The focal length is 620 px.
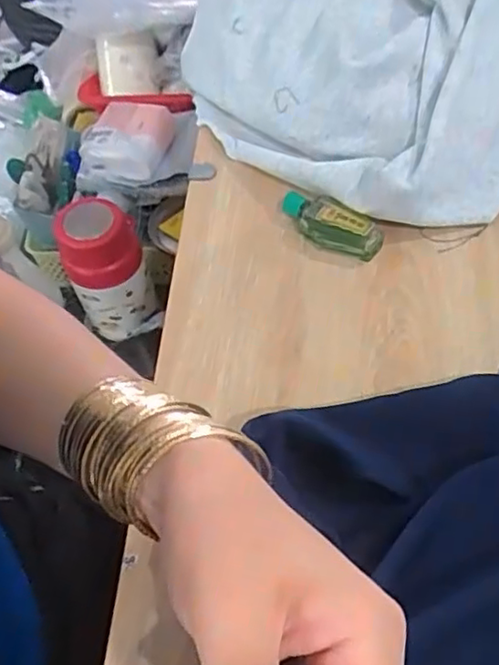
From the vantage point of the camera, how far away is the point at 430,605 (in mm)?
278

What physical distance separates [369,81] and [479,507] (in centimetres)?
34.4

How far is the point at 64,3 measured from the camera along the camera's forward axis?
97.8 cm

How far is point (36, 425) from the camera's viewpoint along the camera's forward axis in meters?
0.32

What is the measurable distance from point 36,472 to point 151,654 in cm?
17.2

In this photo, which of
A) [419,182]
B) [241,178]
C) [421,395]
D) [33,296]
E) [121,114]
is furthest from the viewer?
[121,114]

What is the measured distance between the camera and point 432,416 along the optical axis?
374mm

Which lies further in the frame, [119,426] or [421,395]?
[421,395]

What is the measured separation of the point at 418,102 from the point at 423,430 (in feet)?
0.92

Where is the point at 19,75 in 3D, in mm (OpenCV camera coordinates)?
(-709, -799, 2086)

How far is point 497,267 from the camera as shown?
47.1 cm

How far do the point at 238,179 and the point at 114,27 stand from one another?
1.840 feet

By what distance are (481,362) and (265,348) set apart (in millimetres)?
154

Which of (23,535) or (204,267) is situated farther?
(204,267)

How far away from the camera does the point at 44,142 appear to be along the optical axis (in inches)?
38.64

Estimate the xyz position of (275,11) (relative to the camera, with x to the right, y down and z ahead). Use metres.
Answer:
(0.027, -0.293, 0.592)

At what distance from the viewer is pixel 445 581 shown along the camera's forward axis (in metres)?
0.29

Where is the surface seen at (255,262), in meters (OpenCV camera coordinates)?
(0.007, -0.056, 0.508)

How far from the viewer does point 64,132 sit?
3.287ft

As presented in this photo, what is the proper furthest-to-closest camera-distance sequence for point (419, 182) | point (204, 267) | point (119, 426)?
point (204, 267) > point (419, 182) > point (119, 426)

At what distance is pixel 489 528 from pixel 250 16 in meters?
0.51

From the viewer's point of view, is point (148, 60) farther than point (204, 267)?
Yes

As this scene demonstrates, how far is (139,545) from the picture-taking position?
0.37 m
